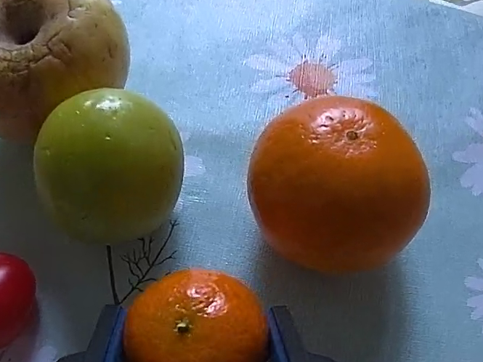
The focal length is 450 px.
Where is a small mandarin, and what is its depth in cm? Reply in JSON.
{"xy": [195, 338], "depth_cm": 9.6}
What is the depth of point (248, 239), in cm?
16.2
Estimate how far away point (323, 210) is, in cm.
12.2
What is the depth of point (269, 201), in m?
0.13
